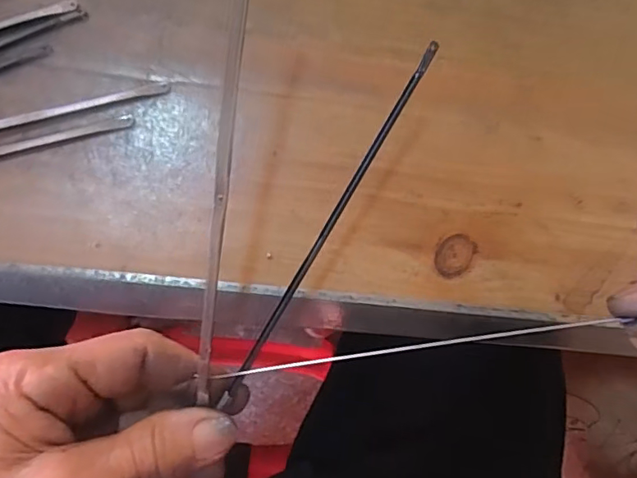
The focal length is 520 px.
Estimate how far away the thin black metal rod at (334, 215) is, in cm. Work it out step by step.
Opposite edges: (438, 41), (222, 407)
Actual span ≈ 15.2 cm
Span in pixels = √((438 − 222)² + (407 − 41)²) = 425 px
Distance = focal length × actual span / span in pixels = 520 × 15.2 / 425 = 18.6 cm
